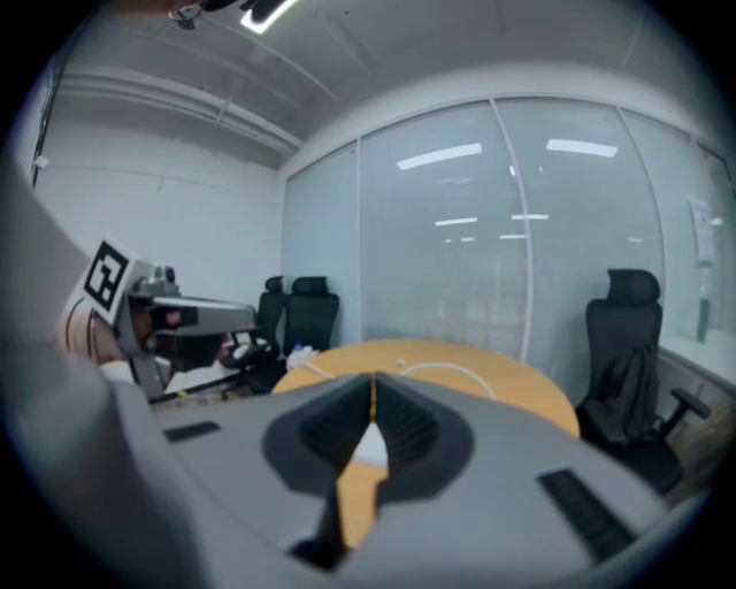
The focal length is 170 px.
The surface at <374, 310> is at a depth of 1.24 metres.
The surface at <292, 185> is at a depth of 1.72 metres.
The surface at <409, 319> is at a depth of 1.10 metres.
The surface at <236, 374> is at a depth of 1.54 metres.
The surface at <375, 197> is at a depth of 1.18 metres.
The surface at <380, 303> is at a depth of 1.21 metres.
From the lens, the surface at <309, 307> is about 1.37 metres away.
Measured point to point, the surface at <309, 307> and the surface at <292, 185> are 1.45 metres apart.
